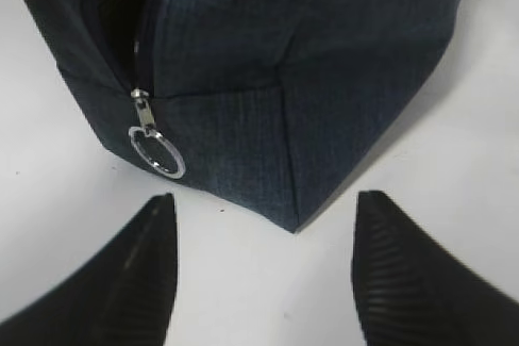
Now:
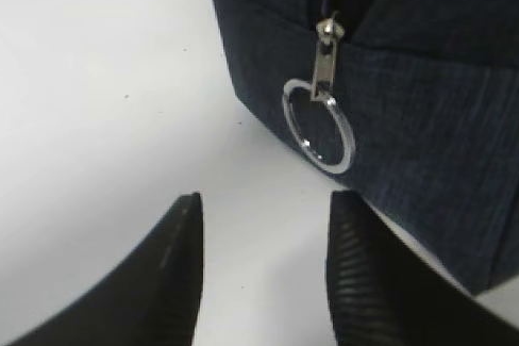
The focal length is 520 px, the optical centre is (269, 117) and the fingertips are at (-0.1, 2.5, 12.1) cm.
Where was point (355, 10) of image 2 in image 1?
[148, 79]
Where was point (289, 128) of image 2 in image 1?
[142, 157]
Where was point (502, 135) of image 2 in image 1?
[263, 128]
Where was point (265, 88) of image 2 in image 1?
[119, 137]
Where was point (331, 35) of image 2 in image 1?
[140, 97]
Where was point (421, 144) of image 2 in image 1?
[221, 145]
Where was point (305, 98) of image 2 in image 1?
[143, 137]
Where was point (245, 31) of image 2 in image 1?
[92, 103]
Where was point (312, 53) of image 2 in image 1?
[134, 110]
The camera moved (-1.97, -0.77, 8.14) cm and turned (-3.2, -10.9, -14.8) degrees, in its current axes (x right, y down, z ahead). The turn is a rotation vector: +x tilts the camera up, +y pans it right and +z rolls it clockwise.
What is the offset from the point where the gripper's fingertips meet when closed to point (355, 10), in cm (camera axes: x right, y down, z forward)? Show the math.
In image 1: (148, 79)
Lens distortion: small
Corrected for the turn = (148, 79) rotated by (3.2, 10.9, 14.8) degrees = (265, 34)
Parallax in x = 265 − 355 = -90 px
Pixels from centre = 265 − 269 = -4 px
Depth = (focal length × move right − pixels from centre × move ahead) ÷ parallax = (520 × (-1.97) − (-4) × 8.14) ÷ (-90) = (-1024.4 − (-32.56)) ÷ (-90) = -991.84 ÷ (-90) = 11.0 cm
Right of the camera = (x − centre x) × depth ÷ focal length = (355 − 269) × 11.0 ÷ 520 = 1.8 cm
Down from the camera = (y − centre y) × depth ÷ focal length = (10 − 117) × 11.0 ÷ 520 = -2.3 cm
From the fingertips = (right, down, depth) − fingertips = (1.8, -2.3, 11.0) − (-0.1, 2.5, 12.1) = (1.9, -4.8, -1.1) cm
Between the fingers? no
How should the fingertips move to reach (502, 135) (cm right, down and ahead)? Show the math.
In image 1: (263, 128)
Lens distortion: small
Corrected for the turn = (263, 128) rotated by (3.2, 10.9, 14.8) degrees = (363, 110)
Parallax in x = 363 − 502 = -139 px
Pixels from centre = 363 − 269 = 94 px
Depth = (focal length × move right − pixels from centre × move ahead) ÷ parallax = (520 × (-1.97) − 94 × 8.14) ÷ (-139) = (-1024.4 − 765.16) ÷ (-139) = -1789.56 ÷ (-139) = 12.9 cm
Right of the camera = (x − centre x) × depth ÷ focal length = (502 − 269) × 12.9 ÷ 520 = 5.8 cm
Down from the camera = (y − centre y) × depth ÷ focal length = (135 − 117) × 12.9 ÷ 520 = 0.4 cm
From the fingertips = (right, down, depth) − fingertips = (5.8, 0.4, 12.9) − (-0.1, 2.5, 12.1) = (5.9, -2.1, 0.8) cm
Between the fingers? no
